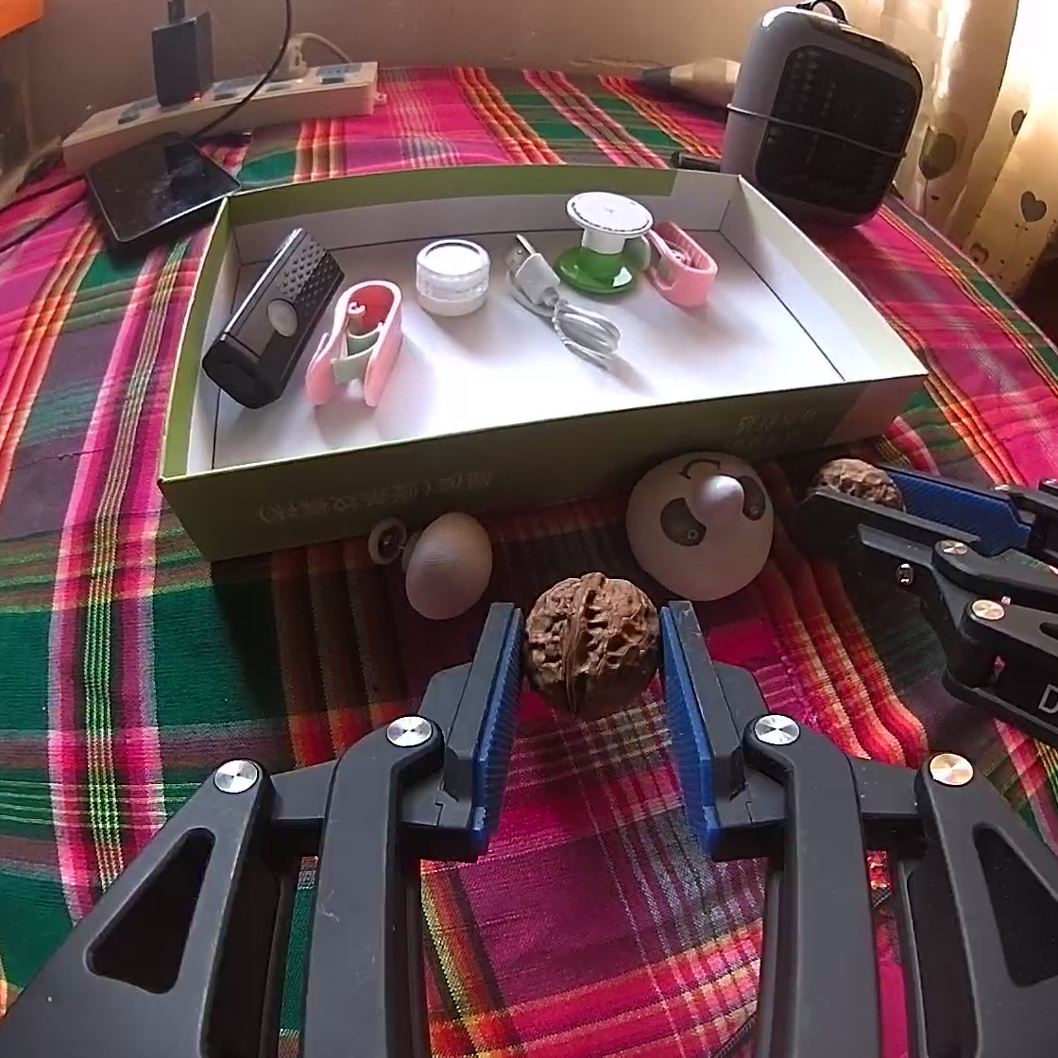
Question: Would a coin placed midway between the walnut and the dark phone be on the left of the dark phone in the photo? Return JSON.
Answer: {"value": "no"}

Question: With scissors working up from the picture's bottom, which of the dark phone or the walnut do they reach first? Return JSON.
Answer: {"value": "the walnut"}

Question: If the camera were centred on the round beige face ball and should pan to centre the dark phone, which pan direction would be an error, right or left? Return JSON.
Answer: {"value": "right"}

Question: Would turning the camera to the left make the round beige face ball drift toward the edge of the frame? Return JSON.
Answer: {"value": "yes"}

Question: Rotate this image 180 degrees: would the small grey egg located at (449, 563) then appear lower than the dark phone? Return JSON.
Answer: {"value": "no"}

